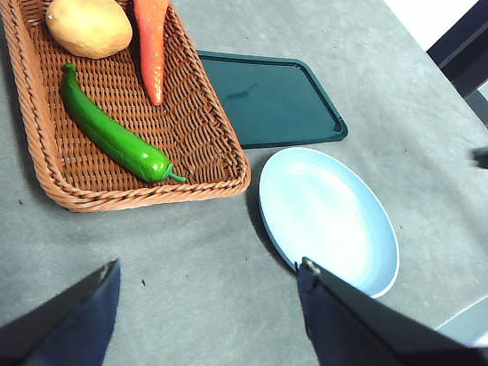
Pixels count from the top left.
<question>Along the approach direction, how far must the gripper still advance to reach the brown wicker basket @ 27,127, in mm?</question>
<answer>The brown wicker basket @ 27,127 is 189mm ahead.</answer>
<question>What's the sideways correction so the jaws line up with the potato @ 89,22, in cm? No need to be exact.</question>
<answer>Around 12cm left.</answer>
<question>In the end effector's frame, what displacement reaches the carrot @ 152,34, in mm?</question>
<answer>The gripper should go 63mm left, 76mm up and 361mm forward.</answer>
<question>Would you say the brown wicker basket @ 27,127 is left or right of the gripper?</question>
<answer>Left.</answer>
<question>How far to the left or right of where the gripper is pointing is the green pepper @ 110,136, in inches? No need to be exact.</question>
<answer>4in left, approximately.</answer>
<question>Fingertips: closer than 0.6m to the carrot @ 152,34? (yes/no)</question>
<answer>Yes</answer>
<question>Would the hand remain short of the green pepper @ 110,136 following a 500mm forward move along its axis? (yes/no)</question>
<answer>No</answer>
